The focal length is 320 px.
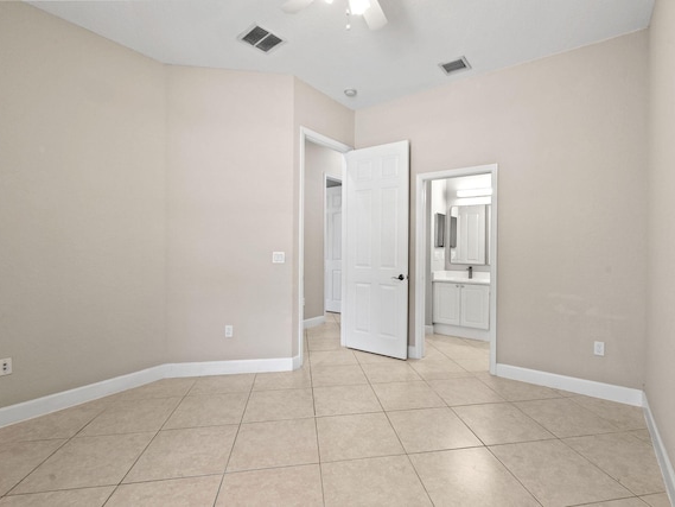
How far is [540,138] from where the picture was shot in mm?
2972

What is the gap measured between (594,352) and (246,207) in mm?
3514

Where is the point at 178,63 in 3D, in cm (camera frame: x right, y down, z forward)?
(-155, -187, 326)

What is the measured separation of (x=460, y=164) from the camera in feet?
11.3

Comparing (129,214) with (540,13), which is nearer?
(540,13)

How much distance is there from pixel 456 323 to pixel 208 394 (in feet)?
11.1

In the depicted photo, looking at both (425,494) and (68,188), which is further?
(68,188)

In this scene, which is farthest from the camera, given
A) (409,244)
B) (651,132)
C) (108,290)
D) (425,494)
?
(409,244)

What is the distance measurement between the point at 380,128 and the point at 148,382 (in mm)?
3737

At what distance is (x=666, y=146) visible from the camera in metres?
1.89

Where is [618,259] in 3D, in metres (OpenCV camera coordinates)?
(2.37, 0.05, 2.60)

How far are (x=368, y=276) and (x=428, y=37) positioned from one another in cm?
250

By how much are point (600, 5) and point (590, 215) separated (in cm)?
158

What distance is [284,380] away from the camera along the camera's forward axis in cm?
317

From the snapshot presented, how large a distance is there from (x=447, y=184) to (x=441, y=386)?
3.42m

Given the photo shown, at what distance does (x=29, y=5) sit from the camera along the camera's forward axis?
2.48 metres

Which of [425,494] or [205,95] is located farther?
[205,95]

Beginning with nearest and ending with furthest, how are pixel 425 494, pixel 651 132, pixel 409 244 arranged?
1. pixel 425 494
2. pixel 651 132
3. pixel 409 244

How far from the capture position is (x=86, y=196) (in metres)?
2.79

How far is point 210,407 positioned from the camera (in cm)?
263

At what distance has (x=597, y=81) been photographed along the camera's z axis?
2.70 m

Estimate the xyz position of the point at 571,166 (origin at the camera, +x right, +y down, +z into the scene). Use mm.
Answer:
(2111, -780, 2812)

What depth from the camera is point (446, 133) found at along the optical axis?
11.6 ft
